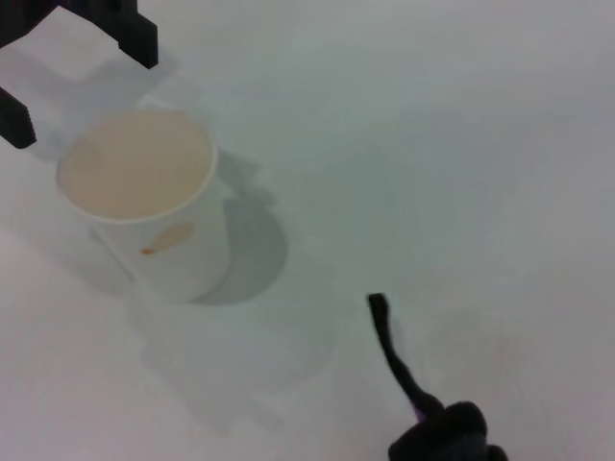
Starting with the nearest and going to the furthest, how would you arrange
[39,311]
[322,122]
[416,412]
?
[416,412] → [39,311] → [322,122]

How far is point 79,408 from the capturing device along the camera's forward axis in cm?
28.5

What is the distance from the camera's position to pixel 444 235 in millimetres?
335

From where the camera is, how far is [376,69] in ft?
1.417

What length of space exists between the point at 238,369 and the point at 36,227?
0.164m

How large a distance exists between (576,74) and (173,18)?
1.041ft

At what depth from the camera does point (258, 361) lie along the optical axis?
0.965ft

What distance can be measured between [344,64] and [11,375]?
11.79 inches

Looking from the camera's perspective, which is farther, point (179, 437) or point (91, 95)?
point (91, 95)

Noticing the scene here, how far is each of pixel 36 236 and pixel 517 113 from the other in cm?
31.8

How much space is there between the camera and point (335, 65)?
437 mm

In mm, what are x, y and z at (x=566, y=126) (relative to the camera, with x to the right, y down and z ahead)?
(165, -69, 384)

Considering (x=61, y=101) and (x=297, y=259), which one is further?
(x=61, y=101)

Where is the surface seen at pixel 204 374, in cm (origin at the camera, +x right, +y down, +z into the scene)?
(-5.5, 7.1, 29.2)

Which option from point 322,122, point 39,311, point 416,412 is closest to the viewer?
point 416,412

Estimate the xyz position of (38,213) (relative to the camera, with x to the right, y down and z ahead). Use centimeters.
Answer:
(-17.1, -1.1, 36.5)

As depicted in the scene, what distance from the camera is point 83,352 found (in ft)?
0.996

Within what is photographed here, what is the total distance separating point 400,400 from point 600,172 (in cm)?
19.4

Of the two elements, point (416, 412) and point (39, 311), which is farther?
point (39, 311)

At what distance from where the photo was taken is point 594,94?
1.314 feet

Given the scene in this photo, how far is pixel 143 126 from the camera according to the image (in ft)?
0.886

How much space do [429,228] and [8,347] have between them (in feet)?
0.782

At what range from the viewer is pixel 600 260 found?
1.047 ft
